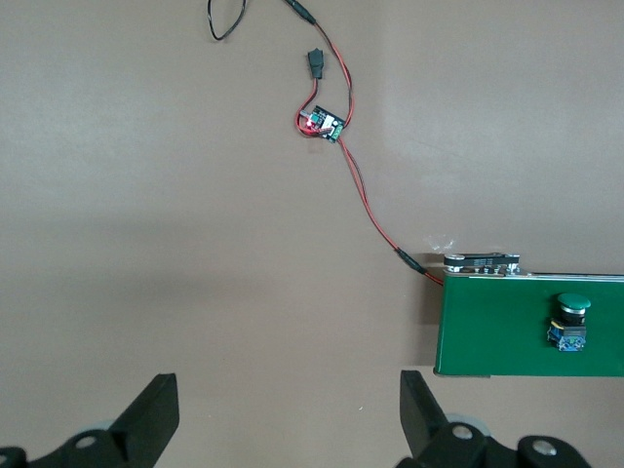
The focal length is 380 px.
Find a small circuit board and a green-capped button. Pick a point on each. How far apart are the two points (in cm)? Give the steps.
Small circuit board: pixel (322, 121), depth ≈ 54.3 cm
Green-capped button: pixel (572, 301), depth ≈ 52.9 cm
Offset across the image ≈ 43.8 cm
Depth offset = 54.3 - 52.9 = 1.4 cm
Distance = √(offset across the image² + depth offset²) = √(43.8² + 1.4²) = 43.8 cm
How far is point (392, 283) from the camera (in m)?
0.60
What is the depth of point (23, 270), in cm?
56.9
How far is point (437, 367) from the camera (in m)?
0.55
